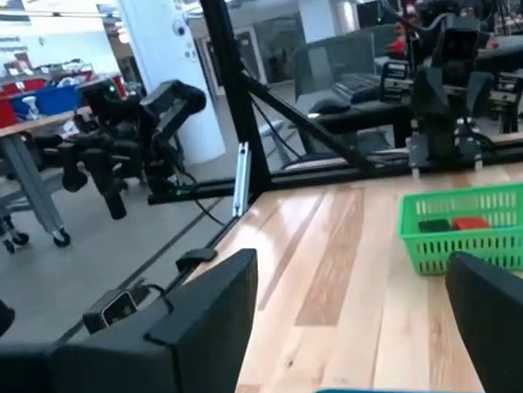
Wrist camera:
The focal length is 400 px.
**Question:** In the direction the gripper is pointing, how far off is the green tray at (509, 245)?
**Answer:** 10.1 in

**Question:** how much do we shift the wrist sideways to center the fingers on the green tray
**Answer:** 7.1 in right

